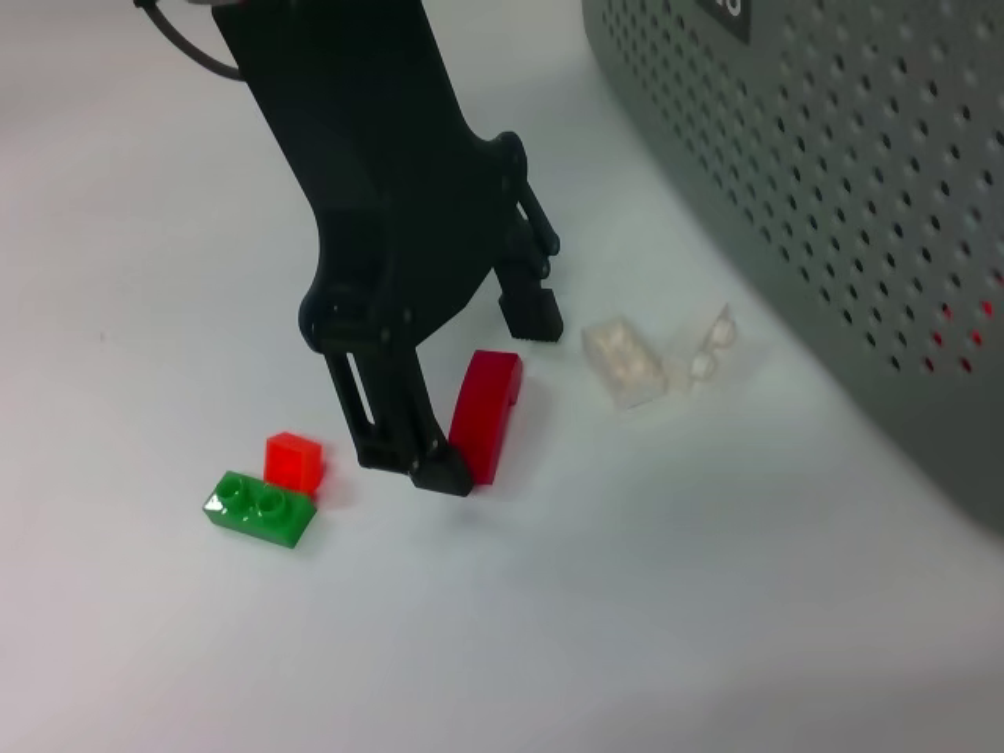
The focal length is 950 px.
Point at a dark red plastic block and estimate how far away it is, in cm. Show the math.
Pixel: (493, 380)
Endpoints: (457, 407), (507, 422)
Size in pixels = √((507 - 457)² + (422 - 407)²) = 52 px
Actual size ≈ 1.7 cm
Distance from the camera = focal length × actual size / size in pixels = 950 × 1.7 / 52 = 31.1 cm
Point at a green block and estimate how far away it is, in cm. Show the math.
Pixel: (248, 505)
Endpoints: (213, 494), (307, 525)
Size in pixels = √((307 - 213)² + (525 - 494)²) = 99 px
Actual size ≈ 3.2 cm
Distance from the camera = focal length × actual size / size in pixels = 950 × 3.2 / 99 = 30.7 cm
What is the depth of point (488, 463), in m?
0.295
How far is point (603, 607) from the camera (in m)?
0.271
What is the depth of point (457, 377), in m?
0.332
